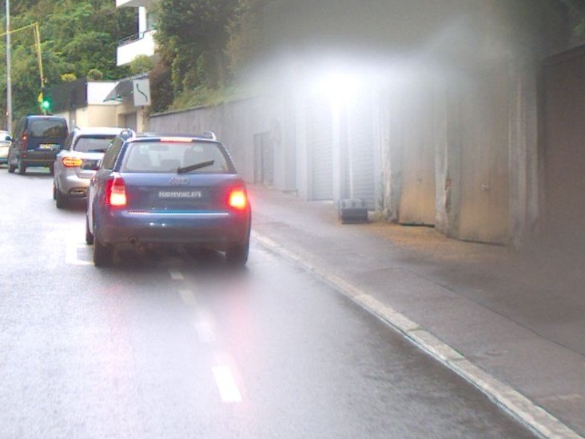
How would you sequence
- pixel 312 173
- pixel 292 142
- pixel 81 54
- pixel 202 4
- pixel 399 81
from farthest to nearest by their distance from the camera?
pixel 81 54, pixel 202 4, pixel 292 142, pixel 312 173, pixel 399 81

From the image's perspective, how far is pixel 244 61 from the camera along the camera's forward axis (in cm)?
3617

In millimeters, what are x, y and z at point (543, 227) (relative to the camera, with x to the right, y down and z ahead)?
(2702, 73, 14118)

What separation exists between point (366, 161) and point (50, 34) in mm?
48507

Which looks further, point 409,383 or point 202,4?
point 202,4

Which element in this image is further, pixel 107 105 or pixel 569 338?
pixel 107 105

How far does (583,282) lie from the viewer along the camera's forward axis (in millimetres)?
11824

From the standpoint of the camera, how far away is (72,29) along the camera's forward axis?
67.5 m

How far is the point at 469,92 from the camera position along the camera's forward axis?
17142 mm

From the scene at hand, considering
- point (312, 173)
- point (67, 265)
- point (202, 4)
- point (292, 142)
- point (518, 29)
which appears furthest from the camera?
point (202, 4)

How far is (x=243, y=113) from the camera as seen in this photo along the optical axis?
33.2m

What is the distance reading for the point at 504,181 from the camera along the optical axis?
1570cm

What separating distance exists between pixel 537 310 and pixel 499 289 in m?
1.36

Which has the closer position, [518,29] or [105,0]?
[518,29]

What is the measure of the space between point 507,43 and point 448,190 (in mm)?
2930

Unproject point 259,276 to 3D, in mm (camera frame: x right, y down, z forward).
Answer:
(-353, 563, 13598)

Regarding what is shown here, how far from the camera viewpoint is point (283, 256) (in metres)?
15.9

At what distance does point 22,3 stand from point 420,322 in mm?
66667

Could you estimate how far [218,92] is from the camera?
38255 millimetres

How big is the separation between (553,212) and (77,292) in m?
5.28

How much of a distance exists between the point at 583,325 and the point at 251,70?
89.1 ft

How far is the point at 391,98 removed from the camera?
20.5m

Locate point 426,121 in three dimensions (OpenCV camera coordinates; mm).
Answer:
(1981, -1395, 19203)
